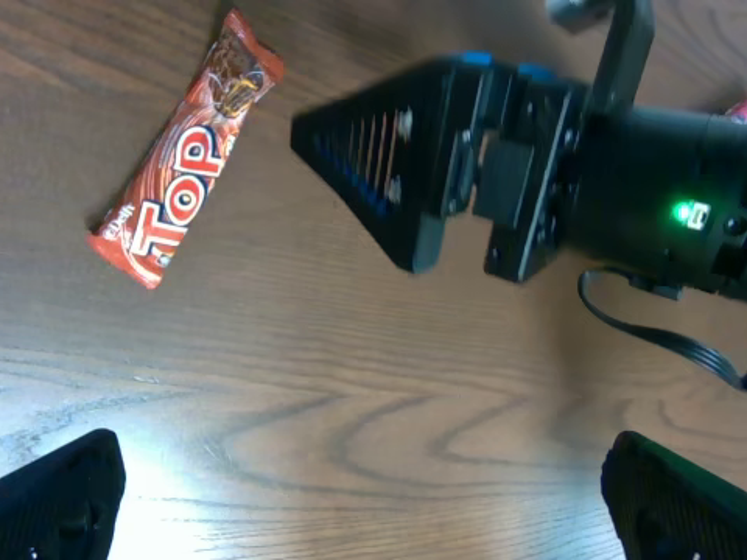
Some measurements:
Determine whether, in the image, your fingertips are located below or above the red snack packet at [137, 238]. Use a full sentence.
In the image, the fingertips are below the red snack packet at [137, 238].

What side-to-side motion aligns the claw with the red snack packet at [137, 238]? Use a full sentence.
Lining my fingers up with the red snack packet at [137, 238] takes a sideways move of 0.134m left.

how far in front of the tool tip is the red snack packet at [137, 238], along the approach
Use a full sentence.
The remaining forward travel before the fingers are even with the red snack packet at [137, 238] is 0.210m.

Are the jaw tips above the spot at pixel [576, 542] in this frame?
Yes.

